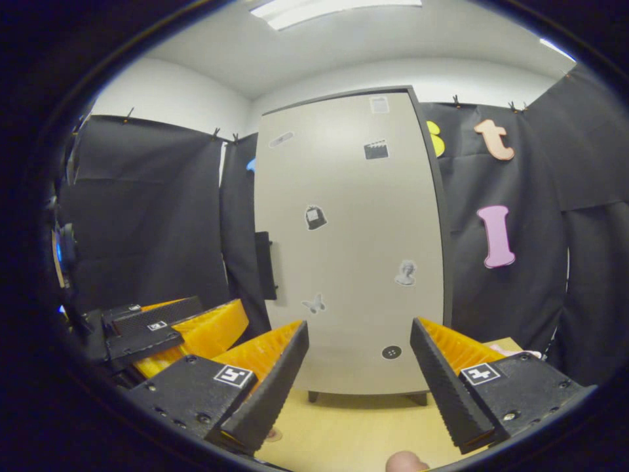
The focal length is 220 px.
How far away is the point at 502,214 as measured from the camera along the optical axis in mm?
667

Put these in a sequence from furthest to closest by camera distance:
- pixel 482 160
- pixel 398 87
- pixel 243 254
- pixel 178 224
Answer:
pixel 243 254 > pixel 178 224 > pixel 482 160 > pixel 398 87

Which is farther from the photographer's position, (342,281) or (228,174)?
(228,174)

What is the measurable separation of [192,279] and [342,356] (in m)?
0.898

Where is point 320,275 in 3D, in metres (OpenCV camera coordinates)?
(0.009, 0.082, 0.387)

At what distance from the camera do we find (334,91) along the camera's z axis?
120.2 centimetres

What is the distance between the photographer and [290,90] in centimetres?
134.1

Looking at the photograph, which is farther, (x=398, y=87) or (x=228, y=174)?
(x=228, y=174)

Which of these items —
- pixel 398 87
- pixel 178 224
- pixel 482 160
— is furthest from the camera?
pixel 178 224

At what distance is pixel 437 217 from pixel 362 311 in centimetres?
23.5

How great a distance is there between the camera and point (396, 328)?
335 mm

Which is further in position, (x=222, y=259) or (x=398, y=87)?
(x=222, y=259)

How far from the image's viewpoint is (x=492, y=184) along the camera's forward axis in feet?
2.315

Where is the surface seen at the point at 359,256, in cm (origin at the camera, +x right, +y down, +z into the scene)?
(7.9, 4.2, 36.6)

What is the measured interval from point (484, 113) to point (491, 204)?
2.257 feet

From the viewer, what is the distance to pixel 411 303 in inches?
12.98

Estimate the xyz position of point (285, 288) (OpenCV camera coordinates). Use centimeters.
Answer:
(-6.1, 11.8, 40.9)

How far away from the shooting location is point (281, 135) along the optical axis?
0.432 metres

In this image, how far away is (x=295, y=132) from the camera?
16.51 inches

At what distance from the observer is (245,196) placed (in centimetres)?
117.3

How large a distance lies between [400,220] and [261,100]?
1807 millimetres

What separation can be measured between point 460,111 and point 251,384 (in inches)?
57.08

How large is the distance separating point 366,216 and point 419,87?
136.2 cm
